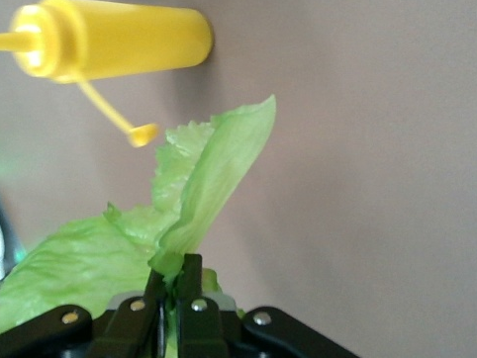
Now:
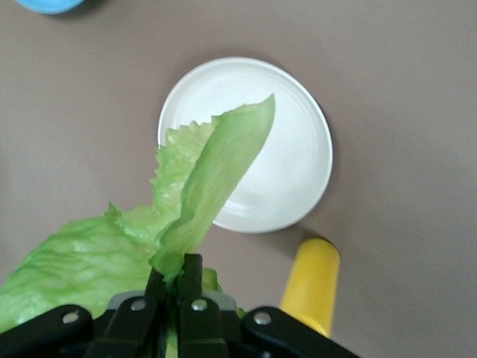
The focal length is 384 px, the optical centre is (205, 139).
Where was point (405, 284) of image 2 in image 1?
[284, 87]
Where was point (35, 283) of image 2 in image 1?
moved
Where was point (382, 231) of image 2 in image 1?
out of view
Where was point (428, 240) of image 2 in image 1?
[327, 16]
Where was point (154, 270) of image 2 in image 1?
on the gripper
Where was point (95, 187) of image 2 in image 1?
out of view
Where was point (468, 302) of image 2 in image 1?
[360, 123]
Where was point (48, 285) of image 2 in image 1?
moved
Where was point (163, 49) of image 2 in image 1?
out of view
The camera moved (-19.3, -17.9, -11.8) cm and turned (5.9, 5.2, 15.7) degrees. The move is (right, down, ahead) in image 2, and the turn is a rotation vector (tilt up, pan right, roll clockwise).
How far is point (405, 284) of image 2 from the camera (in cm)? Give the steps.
Match in image 1: (284, 87)
Lens distortion: small
With the camera's turn undone = (284, 87) rotated by (-5.9, -5.2, -15.7) degrees = (237, 113)
Shift in y = 113 - 284 = -171 px
Pixels from centre = 113 - 139 = -26 px
Depth = (focal length · move down - pixels from centre · move ahead) / shift = (384 · (-17.9) - (-26) · (-11.8)) / (-171) = (-6873.6 - 306.8) / (-171) = -7180.4 / (-171) = 42.0 cm
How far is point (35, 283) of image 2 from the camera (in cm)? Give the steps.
Match in image 1: it moved, so can't triangulate
Estimated depth ≈ 14.1 cm
